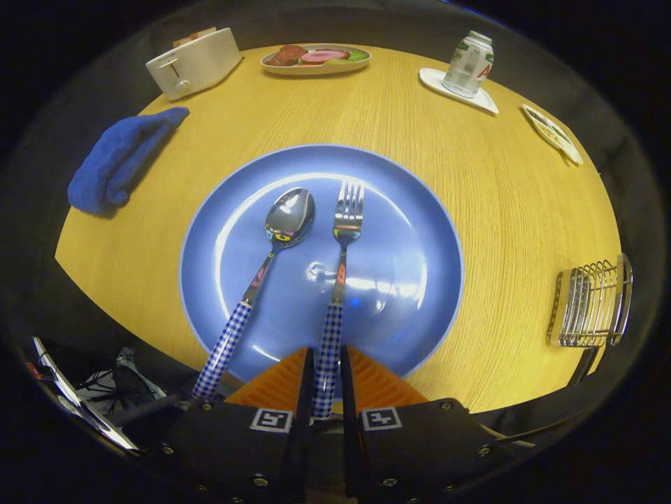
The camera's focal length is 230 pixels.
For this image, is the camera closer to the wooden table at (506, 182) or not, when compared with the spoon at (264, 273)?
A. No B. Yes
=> A
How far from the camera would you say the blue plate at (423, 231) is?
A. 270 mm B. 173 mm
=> B
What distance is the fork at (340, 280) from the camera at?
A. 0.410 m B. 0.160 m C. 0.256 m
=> B
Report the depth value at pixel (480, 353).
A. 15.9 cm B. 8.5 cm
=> A
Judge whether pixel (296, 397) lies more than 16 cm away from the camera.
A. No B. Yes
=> A
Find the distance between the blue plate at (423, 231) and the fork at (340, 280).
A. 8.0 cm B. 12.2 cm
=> A
